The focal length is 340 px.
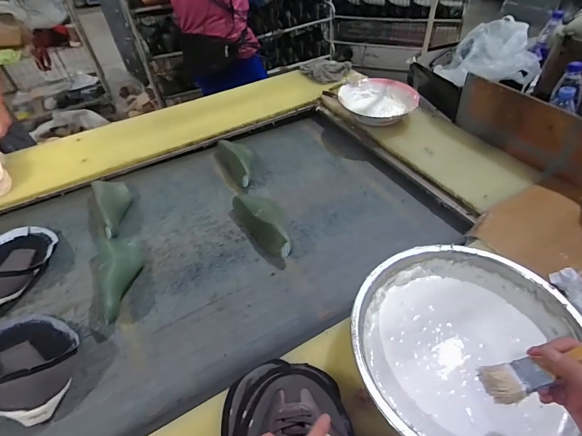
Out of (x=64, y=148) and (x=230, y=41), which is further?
(x=230, y=41)

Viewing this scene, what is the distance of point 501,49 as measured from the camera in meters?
1.062

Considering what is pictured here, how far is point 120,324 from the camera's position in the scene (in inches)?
28.21

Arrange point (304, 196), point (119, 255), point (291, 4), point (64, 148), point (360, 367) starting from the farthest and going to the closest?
point (291, 4)
point (64, 148)
point (304, 196)
point (119, 255)
point (360, 367)

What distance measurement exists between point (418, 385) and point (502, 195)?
0.543 m

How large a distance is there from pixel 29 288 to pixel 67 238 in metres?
0.150

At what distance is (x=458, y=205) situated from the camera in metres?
0.861

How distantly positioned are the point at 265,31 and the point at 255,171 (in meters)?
1.364

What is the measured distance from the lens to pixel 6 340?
26.35 inches

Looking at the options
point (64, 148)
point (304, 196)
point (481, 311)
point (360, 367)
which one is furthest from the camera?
point (64, 148)

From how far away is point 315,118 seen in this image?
1275 mm

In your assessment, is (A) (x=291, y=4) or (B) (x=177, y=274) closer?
(B) (x=177, y=274)

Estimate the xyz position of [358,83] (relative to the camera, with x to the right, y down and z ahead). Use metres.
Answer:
(0.242, -0.483, 1.210)

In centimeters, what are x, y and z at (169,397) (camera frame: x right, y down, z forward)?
(-20.9, 31.0, 59.6)

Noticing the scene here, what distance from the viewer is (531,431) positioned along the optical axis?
438 millimetres

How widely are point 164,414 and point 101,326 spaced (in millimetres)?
252

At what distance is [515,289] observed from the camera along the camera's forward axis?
1.865ft

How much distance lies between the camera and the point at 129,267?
760mm

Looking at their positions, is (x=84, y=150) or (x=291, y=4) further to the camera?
(x=291, y=4)

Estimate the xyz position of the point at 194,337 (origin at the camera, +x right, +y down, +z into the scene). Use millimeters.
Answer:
(-188, 233, 671)

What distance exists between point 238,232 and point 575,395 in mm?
705

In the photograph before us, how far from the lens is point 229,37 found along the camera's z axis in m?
1.435

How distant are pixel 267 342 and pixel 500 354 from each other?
1.299 feet
